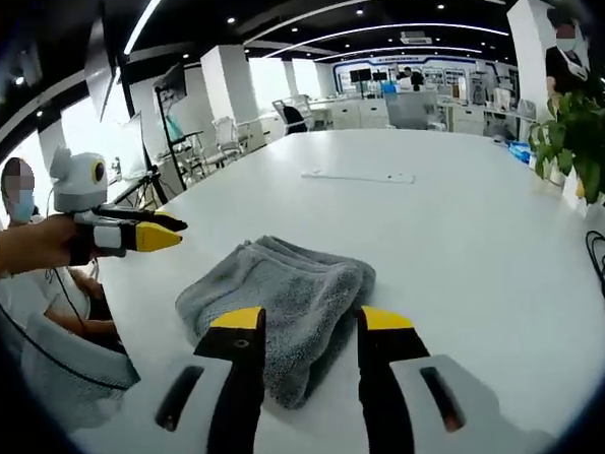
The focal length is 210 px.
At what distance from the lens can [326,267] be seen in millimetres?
247

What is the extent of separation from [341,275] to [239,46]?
5240 millimetres

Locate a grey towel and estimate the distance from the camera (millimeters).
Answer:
(276, 281), 246 millimeters

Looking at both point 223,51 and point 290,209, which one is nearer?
point 290,209

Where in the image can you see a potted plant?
(586, 140)

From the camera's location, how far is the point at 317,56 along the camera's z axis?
5.423m

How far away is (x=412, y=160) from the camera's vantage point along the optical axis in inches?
20.86

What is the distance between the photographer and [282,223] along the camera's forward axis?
398 mm

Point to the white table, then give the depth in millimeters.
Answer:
(459, 241), 260 millimeters

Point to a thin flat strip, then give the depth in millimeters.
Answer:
[357, 176], 510 millimeters

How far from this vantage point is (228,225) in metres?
0.437

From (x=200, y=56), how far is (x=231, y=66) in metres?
1.033

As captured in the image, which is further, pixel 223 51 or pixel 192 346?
pixel 223 51

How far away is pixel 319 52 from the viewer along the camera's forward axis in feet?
16.957

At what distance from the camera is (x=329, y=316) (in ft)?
0.614

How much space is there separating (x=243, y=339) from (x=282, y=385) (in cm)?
11.8

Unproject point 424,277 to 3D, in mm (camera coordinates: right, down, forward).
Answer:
(150, 65, 232)

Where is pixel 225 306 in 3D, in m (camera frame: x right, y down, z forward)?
(-0.089, 0.092, 0.225)

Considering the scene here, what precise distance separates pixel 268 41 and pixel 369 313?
237.58 inches

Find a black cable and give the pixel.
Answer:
[603, 267]

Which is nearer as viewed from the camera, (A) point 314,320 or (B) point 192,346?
(A) point 314,320

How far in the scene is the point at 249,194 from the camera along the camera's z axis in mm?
548
